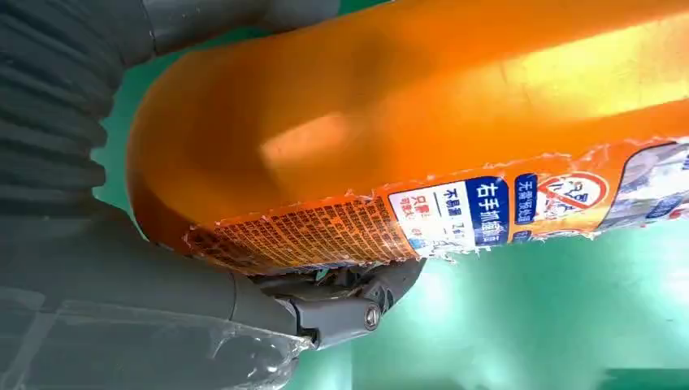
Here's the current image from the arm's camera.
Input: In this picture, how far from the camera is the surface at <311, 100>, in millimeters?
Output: Somewhere near 84 mm.
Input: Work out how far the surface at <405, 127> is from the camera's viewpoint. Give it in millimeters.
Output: About 80 mm from the camera.
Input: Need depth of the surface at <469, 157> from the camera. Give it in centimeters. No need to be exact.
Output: It's 8 cm away.
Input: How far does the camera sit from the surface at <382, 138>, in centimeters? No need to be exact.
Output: 8 cm.
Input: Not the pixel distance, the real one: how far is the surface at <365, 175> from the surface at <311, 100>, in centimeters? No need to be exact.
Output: About 2 cm.
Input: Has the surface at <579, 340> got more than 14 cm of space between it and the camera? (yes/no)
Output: Yes.
